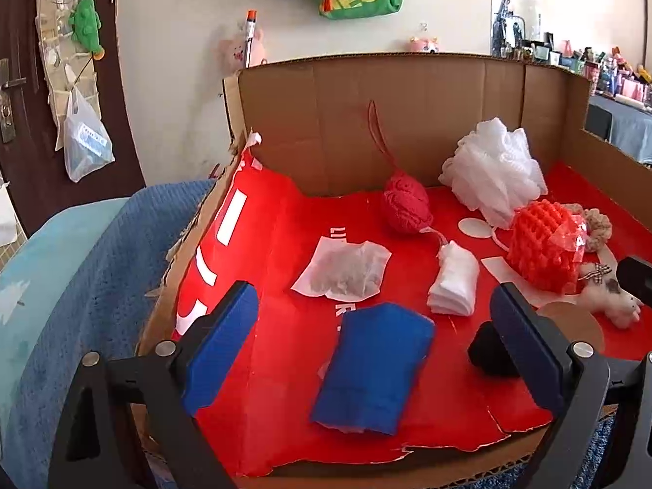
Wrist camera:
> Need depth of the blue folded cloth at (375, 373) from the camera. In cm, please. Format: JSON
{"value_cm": 12.7}
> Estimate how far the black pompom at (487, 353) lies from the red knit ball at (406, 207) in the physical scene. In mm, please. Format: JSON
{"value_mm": 131}
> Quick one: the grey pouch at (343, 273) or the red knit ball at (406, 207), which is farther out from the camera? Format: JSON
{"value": "red knit ball"}
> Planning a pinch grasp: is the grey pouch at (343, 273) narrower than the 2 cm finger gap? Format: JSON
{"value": false}
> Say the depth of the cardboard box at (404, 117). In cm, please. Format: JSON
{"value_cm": 27.5}
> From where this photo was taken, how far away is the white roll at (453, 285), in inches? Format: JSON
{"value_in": 6.4}
